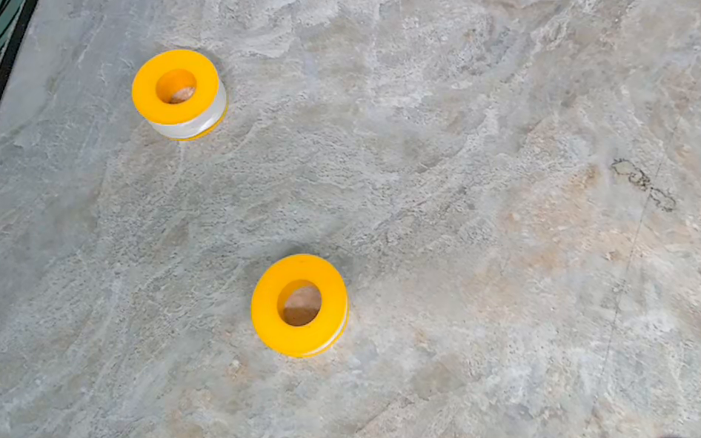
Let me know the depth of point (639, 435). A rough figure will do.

12 inches

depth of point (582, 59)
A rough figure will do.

15 inches

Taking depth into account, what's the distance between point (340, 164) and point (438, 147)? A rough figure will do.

3 inches

